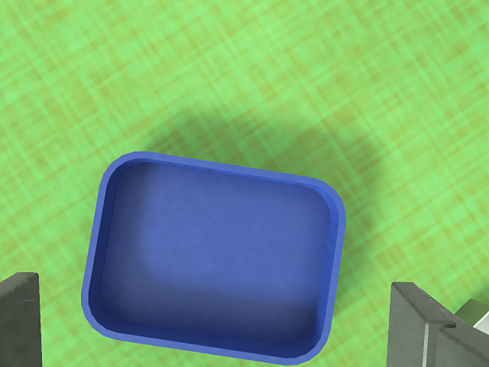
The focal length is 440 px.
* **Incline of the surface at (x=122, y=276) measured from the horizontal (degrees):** 0°
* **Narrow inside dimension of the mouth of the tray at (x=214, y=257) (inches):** 3 in
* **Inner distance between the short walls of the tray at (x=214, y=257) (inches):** 4 in
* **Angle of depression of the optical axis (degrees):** 87°
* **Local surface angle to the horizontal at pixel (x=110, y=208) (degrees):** 90°
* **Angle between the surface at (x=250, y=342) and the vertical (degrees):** 2°
